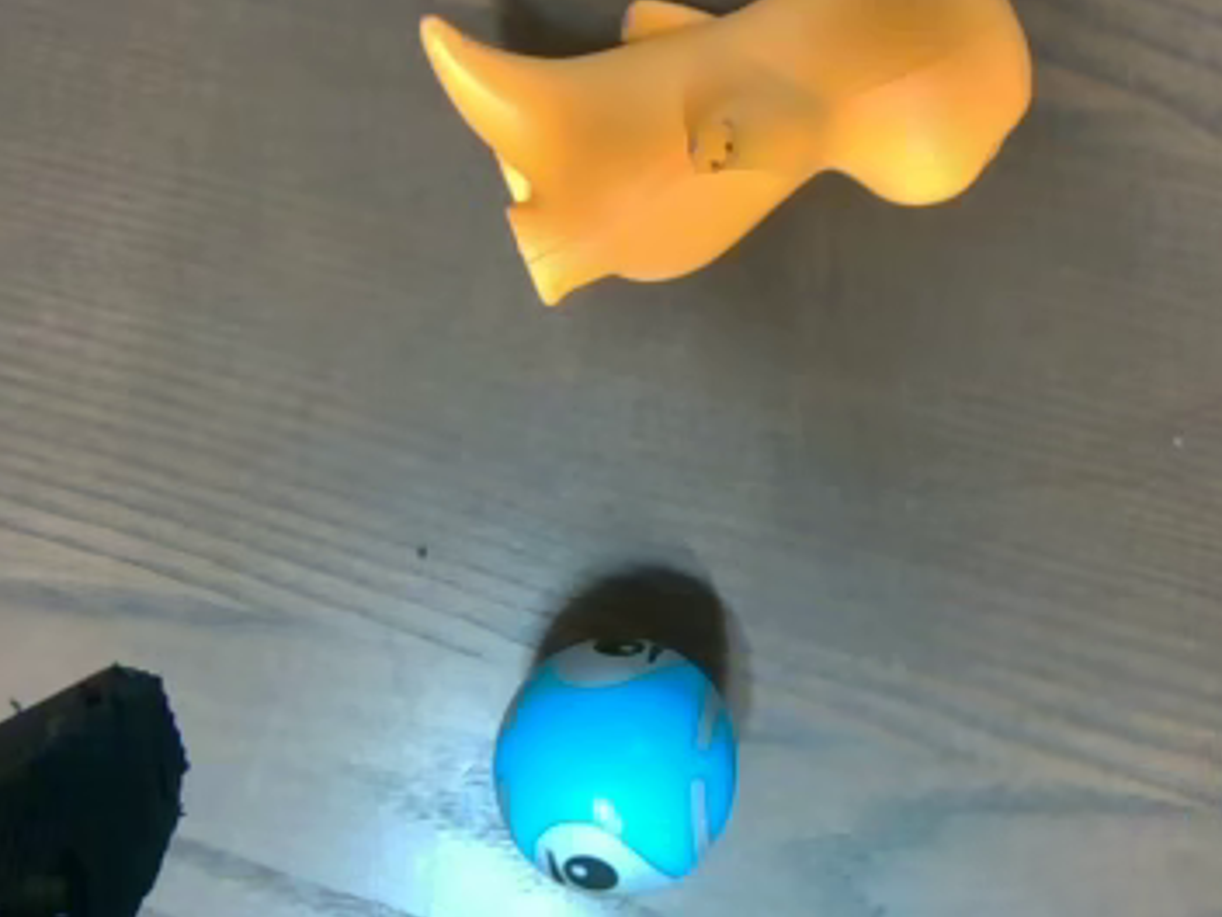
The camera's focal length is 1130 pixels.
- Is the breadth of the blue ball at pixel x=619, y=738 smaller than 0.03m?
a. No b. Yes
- a
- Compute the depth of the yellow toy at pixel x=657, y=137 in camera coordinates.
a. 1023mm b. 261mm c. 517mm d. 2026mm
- b
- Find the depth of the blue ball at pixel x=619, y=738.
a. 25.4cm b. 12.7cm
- a
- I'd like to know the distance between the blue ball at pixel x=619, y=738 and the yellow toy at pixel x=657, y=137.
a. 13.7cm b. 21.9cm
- a
